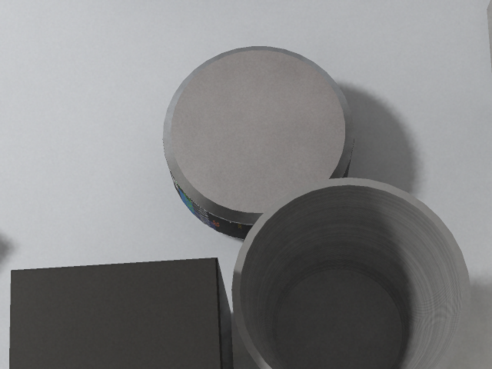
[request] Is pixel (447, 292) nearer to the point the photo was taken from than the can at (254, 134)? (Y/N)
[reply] Y
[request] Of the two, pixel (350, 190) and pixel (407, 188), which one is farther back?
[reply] Pixel (407, 188)
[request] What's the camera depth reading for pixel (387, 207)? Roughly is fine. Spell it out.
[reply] Forty centimetres
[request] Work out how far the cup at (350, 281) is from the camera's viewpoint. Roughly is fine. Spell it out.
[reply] Forty-six centimetres
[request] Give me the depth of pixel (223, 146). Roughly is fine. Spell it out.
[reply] Forty-five centimetres
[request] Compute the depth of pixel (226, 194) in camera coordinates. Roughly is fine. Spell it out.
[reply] Forty-five centimetres
